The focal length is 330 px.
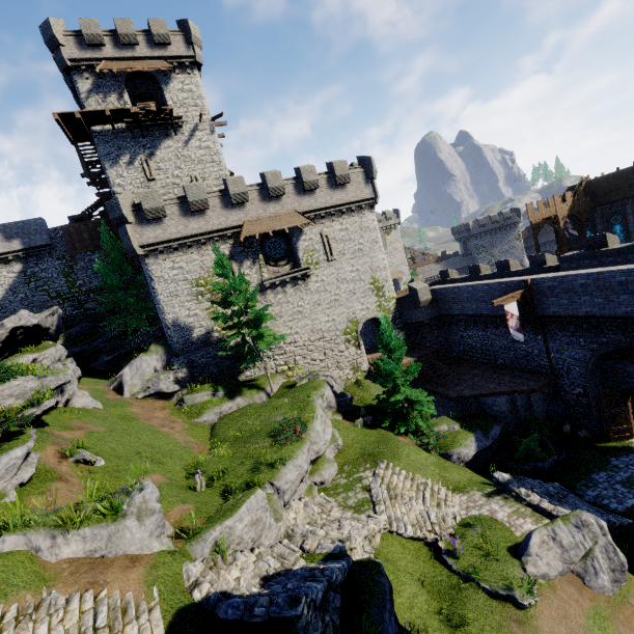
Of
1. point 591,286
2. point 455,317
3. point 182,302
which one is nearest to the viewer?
point 591,286

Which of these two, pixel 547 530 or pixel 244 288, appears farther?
pixel 244 288

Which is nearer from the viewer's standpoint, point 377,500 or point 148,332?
point 377,500

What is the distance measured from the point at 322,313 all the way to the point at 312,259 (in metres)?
4.62

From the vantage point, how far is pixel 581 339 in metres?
21.0

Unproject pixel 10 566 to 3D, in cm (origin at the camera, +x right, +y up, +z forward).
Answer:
(-671, -545, 724)

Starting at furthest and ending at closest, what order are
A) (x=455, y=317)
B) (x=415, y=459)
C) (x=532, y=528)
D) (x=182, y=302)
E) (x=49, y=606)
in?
(x=455, y=317) > (x=182, y=302) > (x=415, y=459) > (x=532, y=528) > (x=49, y=606)

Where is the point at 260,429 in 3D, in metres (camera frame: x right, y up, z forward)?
(-3.12, -6.18, 18.35)

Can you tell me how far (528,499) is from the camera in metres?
15.2

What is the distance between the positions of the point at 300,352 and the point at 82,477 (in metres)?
17.0

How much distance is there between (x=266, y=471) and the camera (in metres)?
14.4

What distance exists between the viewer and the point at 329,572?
29.3ft

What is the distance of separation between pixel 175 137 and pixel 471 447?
108 ft

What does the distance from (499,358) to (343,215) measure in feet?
57.6

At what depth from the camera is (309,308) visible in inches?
1096

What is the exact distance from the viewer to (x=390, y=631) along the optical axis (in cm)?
861

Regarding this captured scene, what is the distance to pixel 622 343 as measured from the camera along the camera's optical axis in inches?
748

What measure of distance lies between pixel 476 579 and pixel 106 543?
39.5ft

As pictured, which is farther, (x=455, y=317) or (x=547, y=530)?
(x=455, y=317)

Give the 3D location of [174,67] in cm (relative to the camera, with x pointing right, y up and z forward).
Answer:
(-1212, 2119, 2802)

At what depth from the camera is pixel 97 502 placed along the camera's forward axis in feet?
30.9

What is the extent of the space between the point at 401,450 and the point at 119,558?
1390cm

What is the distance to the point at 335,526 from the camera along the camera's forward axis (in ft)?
41.9
